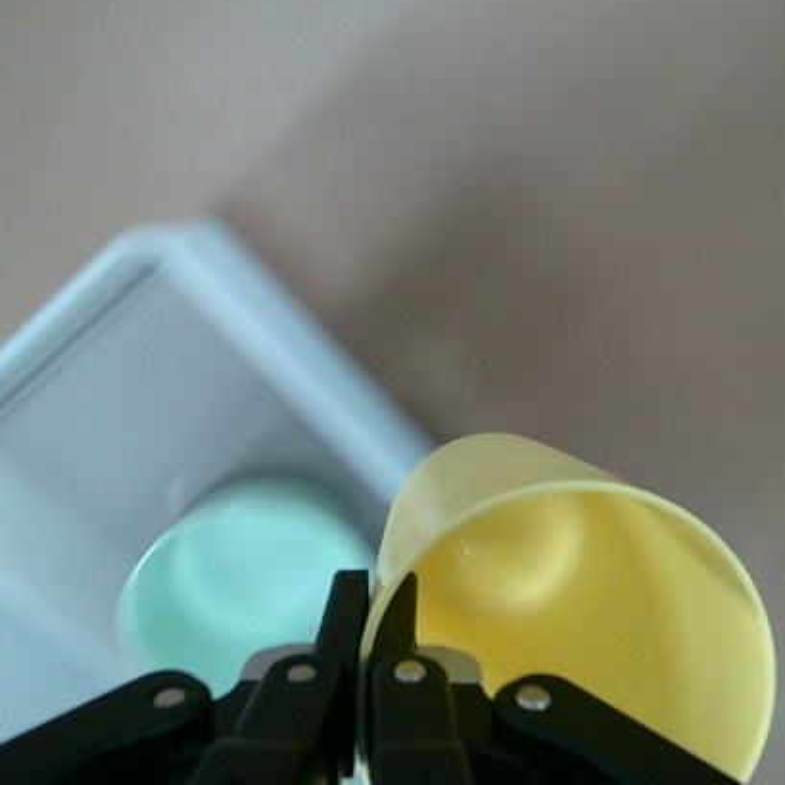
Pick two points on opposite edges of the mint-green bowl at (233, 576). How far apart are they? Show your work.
Actual span ≈ 11.1 cm
Edges: (127, 661), (338, 514)
Span in the image = sqrt((338 - 127)^2 + (661 - 514)^2) = 257 px
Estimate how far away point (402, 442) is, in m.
0.380
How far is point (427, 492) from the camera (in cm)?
17.4
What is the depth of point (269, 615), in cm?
37.2
